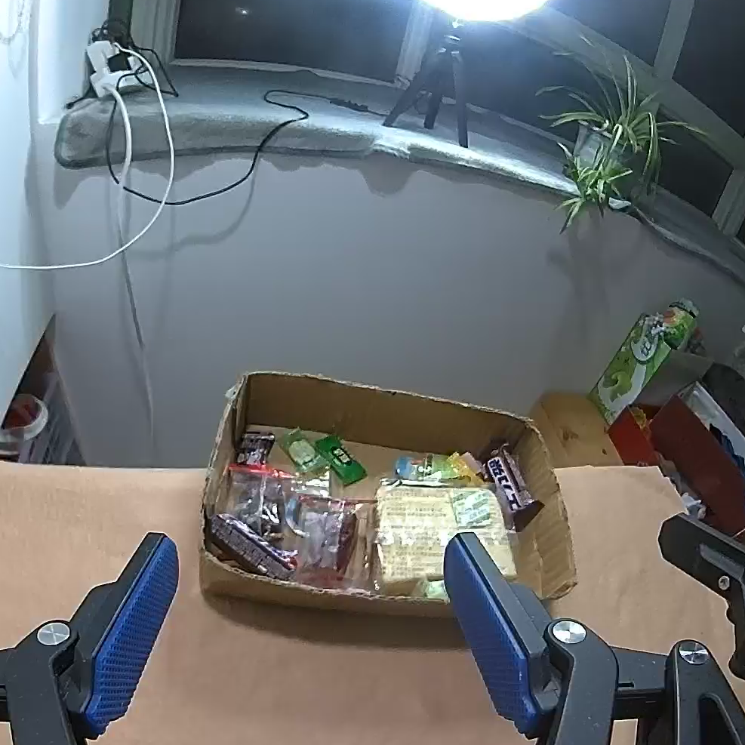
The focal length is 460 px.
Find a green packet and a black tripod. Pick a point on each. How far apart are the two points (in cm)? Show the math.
Green packet: at (330, 445), depth ≈ 38.4 cm
Black tripod: at (447, 57), depth ≈ 49.6 cm
Offset in the image plane ≈ 56.8 cm
Depth offset = 49.6 - 38.4 = 11.2 cm
Distance = √(offset in the image plane² + depth offset²) = √(56.8² + 11.2²) = 57.9 cm
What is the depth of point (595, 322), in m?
0.774
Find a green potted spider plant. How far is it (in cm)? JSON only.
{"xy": [611, 163], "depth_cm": 49.1}
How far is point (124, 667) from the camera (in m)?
0.076
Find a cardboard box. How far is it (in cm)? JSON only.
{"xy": [380, 425], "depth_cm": 38.6}
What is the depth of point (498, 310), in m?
0.743
